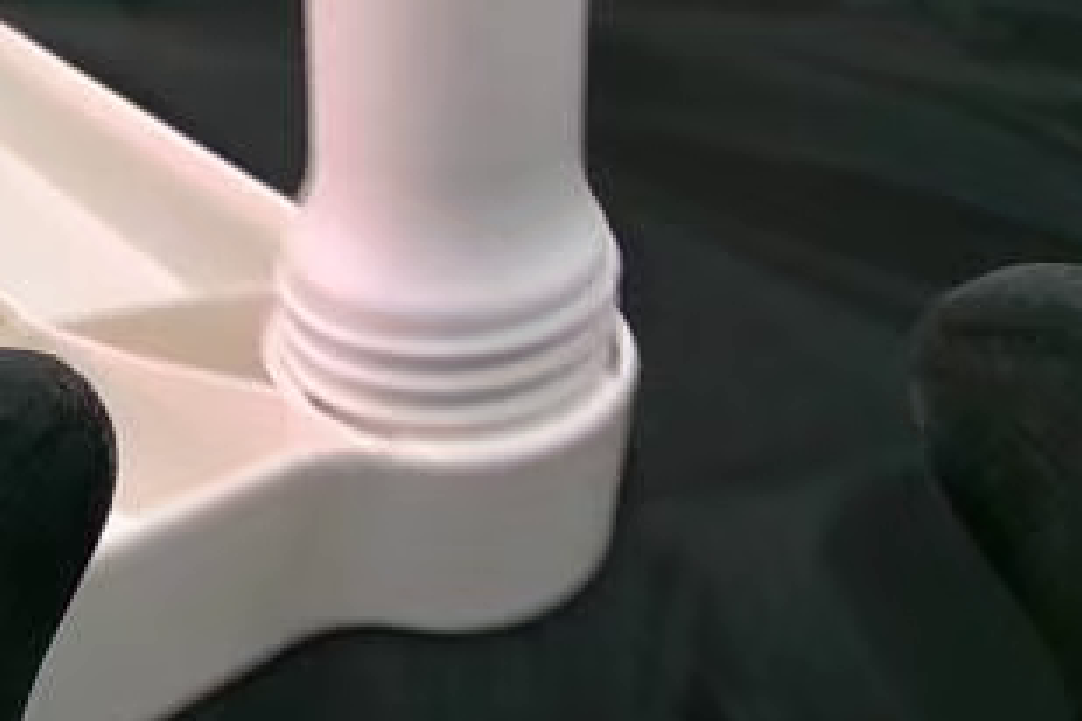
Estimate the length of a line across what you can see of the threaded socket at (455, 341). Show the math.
Actual size ≈ 5.0 cm
Edge pixels: (272, 360), (613, 326)
Size in the image = √((613 - 272)² + (360 - 326)²) = 343 px
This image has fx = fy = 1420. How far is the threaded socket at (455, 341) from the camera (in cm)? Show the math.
Depth = focal length × actual size / size in the image = 1420 × 5.0 / 343 = 20.7 cm
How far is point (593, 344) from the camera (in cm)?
20.7
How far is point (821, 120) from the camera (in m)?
0.357
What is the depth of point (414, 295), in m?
0.196
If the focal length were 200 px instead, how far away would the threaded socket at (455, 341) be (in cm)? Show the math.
Depth = focal length × actual size / size in the image = 200 × 5.0 / 343 = 2.9 cm
